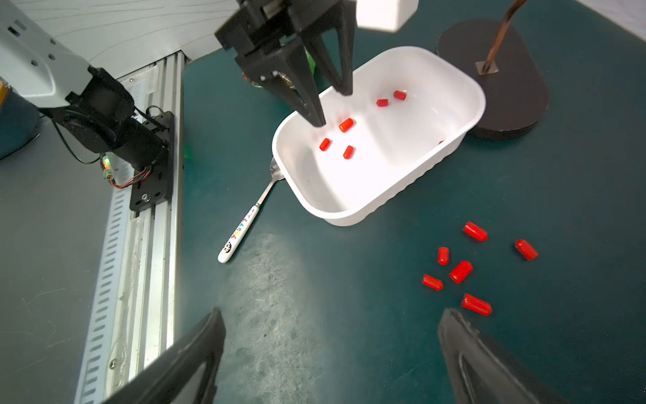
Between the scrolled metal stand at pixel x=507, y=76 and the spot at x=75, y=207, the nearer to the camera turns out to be the scrolled metal stand at pixel x=507, y=76.
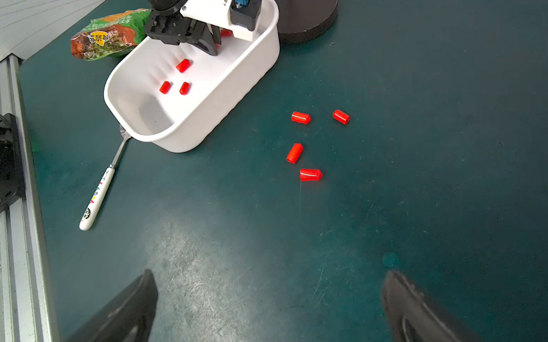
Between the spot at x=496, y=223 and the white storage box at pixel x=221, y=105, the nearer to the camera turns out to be the spot at x=496, y=223.
